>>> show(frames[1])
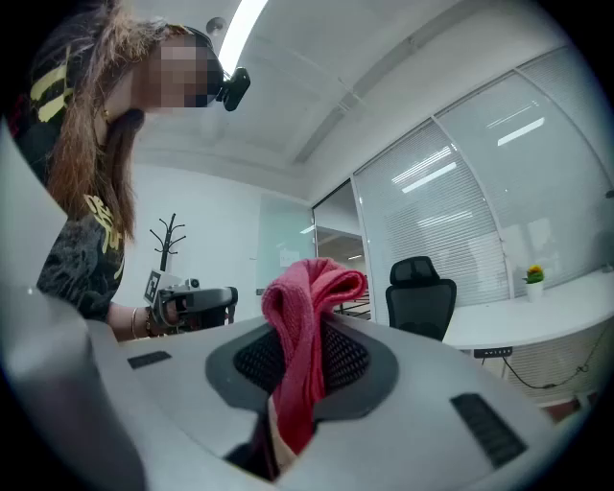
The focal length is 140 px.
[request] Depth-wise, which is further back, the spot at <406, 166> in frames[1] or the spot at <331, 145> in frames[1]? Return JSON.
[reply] {"estimate": "spot at <331, 145> in frames[1]"}
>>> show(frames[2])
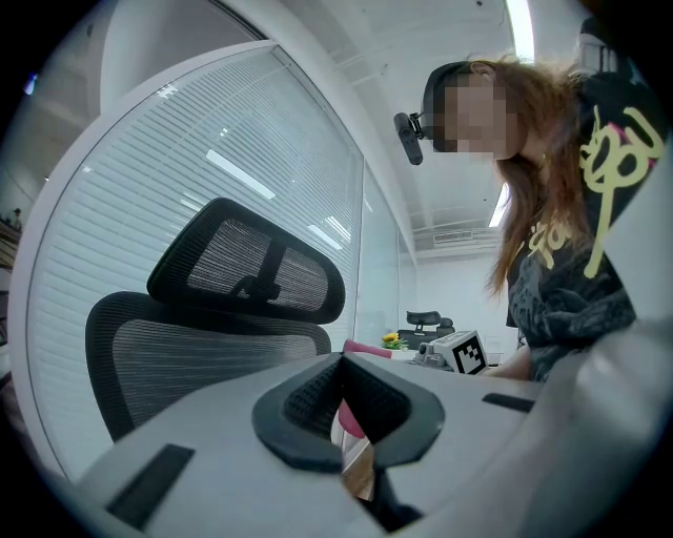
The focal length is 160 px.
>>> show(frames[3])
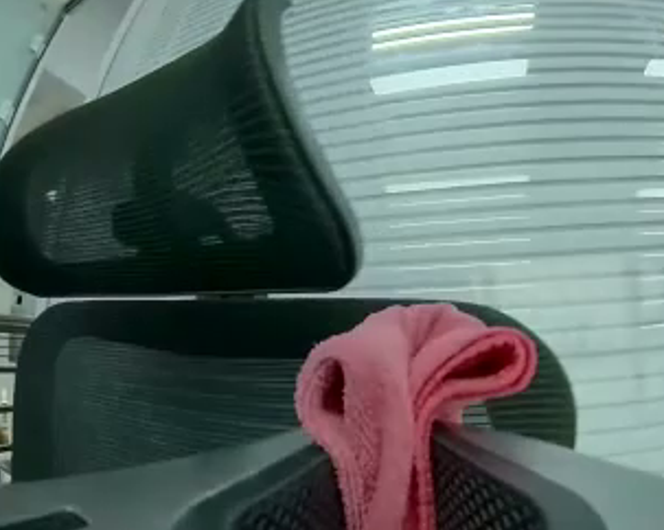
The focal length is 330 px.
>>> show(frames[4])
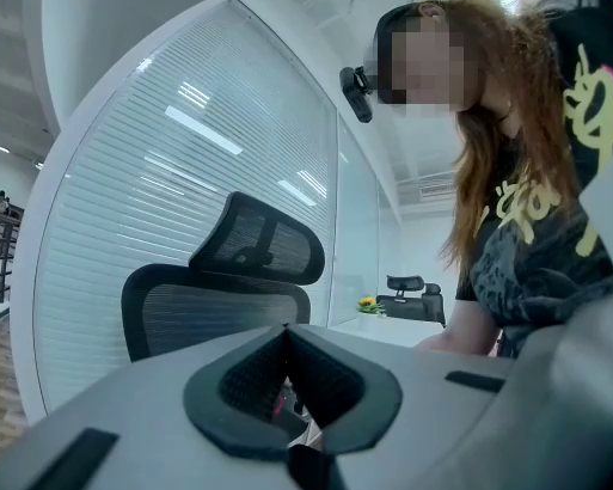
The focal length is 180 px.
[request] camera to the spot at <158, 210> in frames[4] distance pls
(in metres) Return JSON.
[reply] {"estimate_m": 0.33}
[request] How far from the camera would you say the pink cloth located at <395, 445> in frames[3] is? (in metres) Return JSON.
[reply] {"estimate_m": 0.08}
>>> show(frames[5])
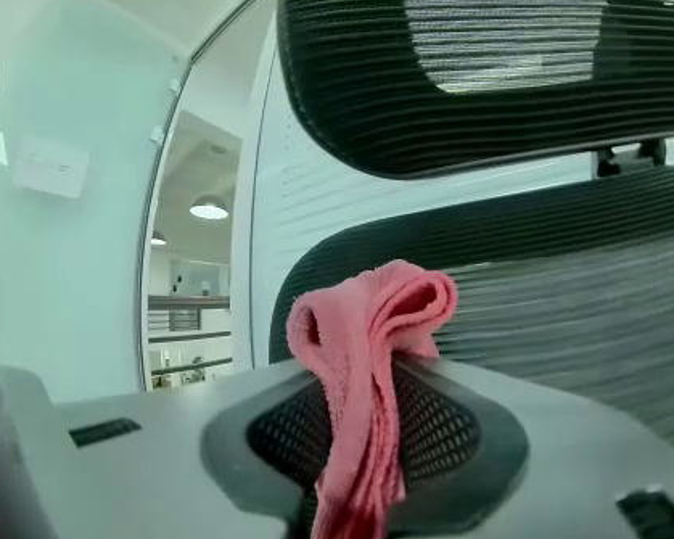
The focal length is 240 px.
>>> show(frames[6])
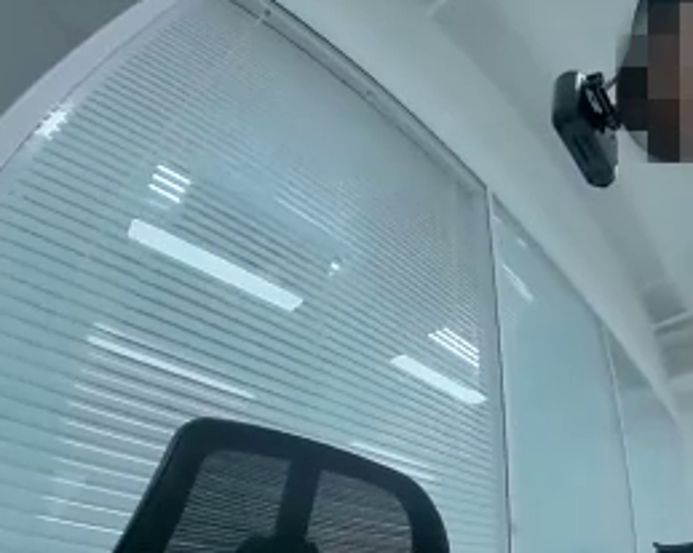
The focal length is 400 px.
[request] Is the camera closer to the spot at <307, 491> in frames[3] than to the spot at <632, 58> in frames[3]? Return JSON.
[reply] {"estimate": true}
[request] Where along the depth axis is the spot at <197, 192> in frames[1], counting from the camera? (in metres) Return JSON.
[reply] {"estimate_m": 1.51}
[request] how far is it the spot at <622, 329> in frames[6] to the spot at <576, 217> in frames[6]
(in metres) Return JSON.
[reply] {"estimate_m": 0.74}
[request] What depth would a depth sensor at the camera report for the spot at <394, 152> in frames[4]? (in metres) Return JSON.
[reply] {"estimate_m": 2.76}
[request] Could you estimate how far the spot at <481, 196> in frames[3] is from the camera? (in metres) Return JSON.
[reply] {"estimate_m": 0.29}
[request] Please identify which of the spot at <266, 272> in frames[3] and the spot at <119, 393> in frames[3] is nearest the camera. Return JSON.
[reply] {"estimate": "spot at <266, 272> in frames[3]"}
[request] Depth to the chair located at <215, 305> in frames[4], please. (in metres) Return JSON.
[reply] {"estimate_m": 0.37}
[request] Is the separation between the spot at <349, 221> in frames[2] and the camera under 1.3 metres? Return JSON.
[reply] {"estimate": true}
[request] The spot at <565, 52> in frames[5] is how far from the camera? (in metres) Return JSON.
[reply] {"estimate_m": 0.05}
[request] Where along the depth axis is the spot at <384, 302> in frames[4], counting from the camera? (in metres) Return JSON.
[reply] {"estimate_m": 1.59}
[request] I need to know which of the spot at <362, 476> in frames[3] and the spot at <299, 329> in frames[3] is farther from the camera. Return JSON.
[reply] {"estimate": "spot at <299, 329> in frames[3]"}
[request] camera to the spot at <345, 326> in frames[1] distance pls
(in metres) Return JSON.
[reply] {"estimate_m": 0.08}
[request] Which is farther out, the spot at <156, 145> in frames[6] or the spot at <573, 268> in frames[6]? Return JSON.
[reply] {"estimate": "spot at <573, 268> in frames[6]"}
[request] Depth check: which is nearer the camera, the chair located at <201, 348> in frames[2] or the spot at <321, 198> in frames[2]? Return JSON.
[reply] {"estimate": "chair located at <201, 348> in frames[2]"}
